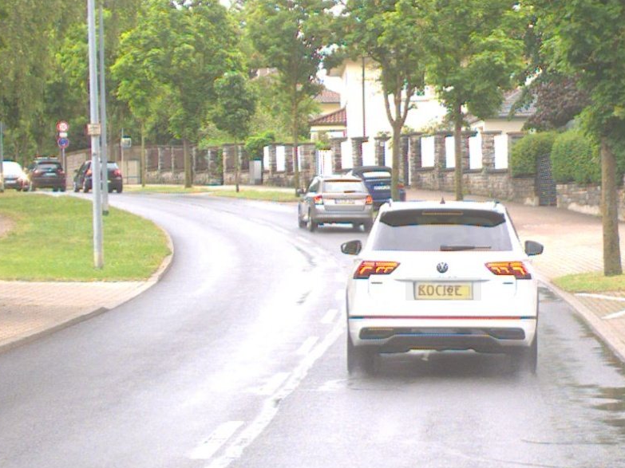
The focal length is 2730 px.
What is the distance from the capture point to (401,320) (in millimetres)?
24794

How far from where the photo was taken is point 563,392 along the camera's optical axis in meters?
23.7

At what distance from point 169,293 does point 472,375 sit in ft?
57.6

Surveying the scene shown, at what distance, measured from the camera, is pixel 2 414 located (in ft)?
71.1

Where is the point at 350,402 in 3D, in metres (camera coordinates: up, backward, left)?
(-1.38, -22.53, -0.31)

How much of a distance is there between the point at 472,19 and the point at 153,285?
85.8 ft

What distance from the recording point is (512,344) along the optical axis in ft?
81.2

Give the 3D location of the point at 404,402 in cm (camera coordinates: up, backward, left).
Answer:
(-138, -2259, -76)

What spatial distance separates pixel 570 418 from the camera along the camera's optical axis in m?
20.8

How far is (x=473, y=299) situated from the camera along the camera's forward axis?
81.0 feet

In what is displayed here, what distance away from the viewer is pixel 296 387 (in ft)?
80.0

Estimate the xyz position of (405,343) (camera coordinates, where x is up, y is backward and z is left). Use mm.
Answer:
(-990, -24862, -838)

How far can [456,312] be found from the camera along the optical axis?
2470 cm

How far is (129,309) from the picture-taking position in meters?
38.0
